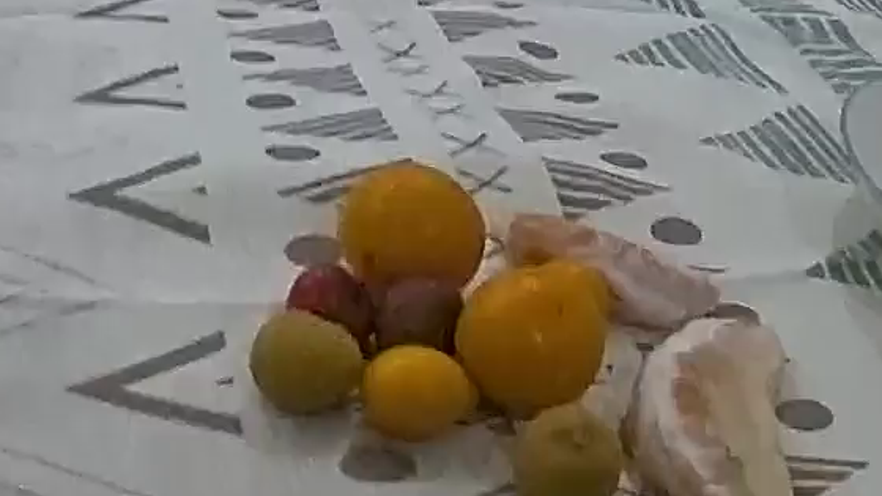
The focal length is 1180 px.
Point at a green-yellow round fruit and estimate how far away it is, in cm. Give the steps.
Location: (307, 362)
Edges: (253, 344), (356, 385)
Size in pixels = √((356 − 253)² + (385 − 344)²) = 111 px
Actual size ≈ 2.8 cm
Depth = focal length × actual size ÷ size in pixels = 1180 × 2.8 ÷ 111 = 29.8 cm
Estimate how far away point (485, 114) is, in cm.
43.4
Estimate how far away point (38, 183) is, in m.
0.369
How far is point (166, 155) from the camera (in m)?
0.387
